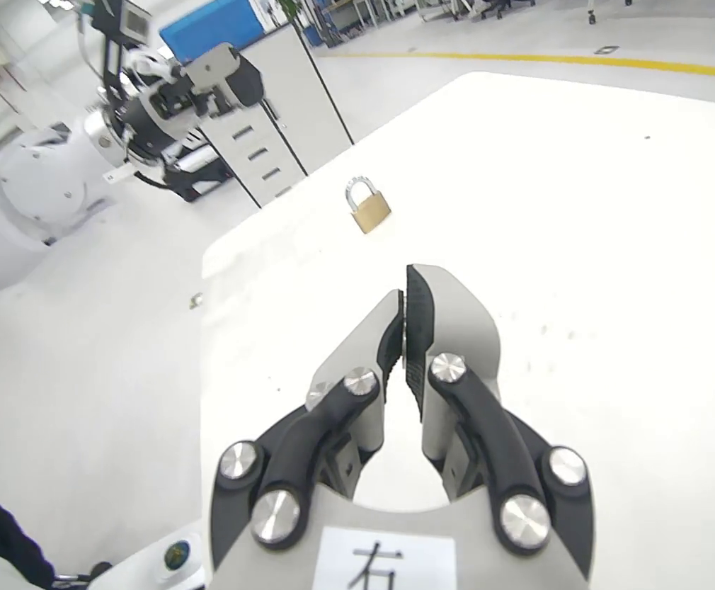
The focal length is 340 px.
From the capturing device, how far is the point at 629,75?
1609mm

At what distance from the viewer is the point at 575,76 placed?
187.0 cm

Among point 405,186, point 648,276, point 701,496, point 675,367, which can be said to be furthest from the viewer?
point 405,186

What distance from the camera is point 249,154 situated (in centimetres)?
194.6

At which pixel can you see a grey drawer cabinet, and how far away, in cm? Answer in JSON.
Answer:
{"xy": [284, 108], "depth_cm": 184.8}

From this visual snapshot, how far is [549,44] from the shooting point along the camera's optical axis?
2.306 m

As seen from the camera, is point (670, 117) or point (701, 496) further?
point (670, 117)

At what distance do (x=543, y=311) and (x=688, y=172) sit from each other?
174mm

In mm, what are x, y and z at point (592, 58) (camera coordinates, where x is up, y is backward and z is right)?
(1476, -1896, 1461)

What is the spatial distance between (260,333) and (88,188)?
233 millimetres

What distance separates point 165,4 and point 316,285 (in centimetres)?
626.6

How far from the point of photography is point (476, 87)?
527 millimetres

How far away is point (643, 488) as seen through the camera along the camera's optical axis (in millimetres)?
146

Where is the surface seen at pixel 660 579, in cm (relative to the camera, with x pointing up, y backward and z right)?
(-12.2, -12.4, 12.8)

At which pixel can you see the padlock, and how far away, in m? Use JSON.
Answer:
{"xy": [369, 205], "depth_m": 0.396}

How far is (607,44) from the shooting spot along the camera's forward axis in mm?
1917

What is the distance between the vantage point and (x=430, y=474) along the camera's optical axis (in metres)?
0.202

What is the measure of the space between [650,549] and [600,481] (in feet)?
0.108

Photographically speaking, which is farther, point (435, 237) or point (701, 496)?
point (435, 237)
